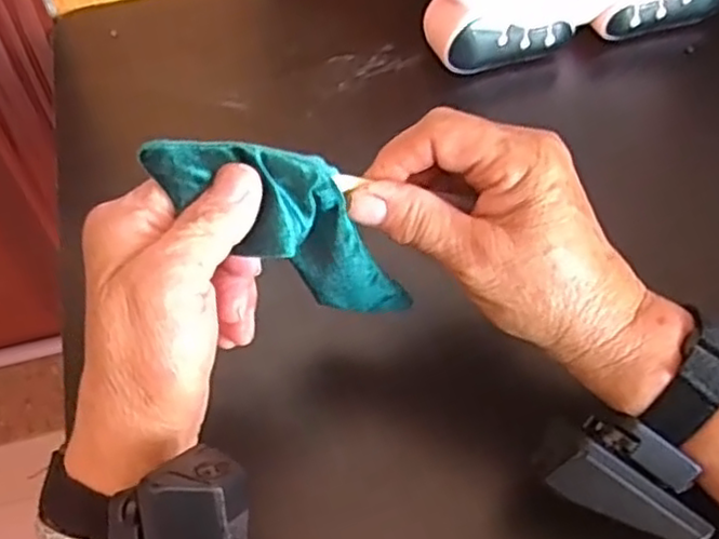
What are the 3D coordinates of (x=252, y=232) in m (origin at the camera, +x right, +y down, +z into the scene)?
(-0.041, -0.013, 0.270)

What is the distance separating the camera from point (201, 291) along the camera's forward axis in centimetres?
25.0

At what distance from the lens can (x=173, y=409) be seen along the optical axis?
250mm

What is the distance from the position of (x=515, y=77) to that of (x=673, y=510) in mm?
317

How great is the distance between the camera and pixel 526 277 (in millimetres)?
299

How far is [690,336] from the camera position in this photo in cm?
30.8

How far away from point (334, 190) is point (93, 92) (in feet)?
0.905

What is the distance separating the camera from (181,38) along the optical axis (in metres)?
0.531

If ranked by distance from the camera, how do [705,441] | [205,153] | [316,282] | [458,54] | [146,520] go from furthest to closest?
[458,54] → [316,282] → [705,441] → [205,153] → [146,520]

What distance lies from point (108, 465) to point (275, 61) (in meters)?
0.348

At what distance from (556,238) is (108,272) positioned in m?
0.170

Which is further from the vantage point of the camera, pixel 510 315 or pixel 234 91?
pixel 234 91

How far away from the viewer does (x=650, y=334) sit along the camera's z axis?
30.7 centimetres

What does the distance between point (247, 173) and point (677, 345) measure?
18.4 centimetres

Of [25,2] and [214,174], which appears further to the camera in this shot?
[25,2]

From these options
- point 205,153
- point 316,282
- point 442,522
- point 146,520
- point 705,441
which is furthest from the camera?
point 442,522

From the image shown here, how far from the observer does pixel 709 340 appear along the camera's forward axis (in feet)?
1.009

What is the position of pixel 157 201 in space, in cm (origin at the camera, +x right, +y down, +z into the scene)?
(-7.4, -2.4, 25.9)

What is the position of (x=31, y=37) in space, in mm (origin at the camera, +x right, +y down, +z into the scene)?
(-248, -175, 540)

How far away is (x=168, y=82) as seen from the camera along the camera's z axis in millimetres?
506

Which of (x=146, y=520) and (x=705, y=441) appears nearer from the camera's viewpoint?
(x=146, y=520)

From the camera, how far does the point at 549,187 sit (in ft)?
0.974

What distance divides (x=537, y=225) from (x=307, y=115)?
0.782 feet
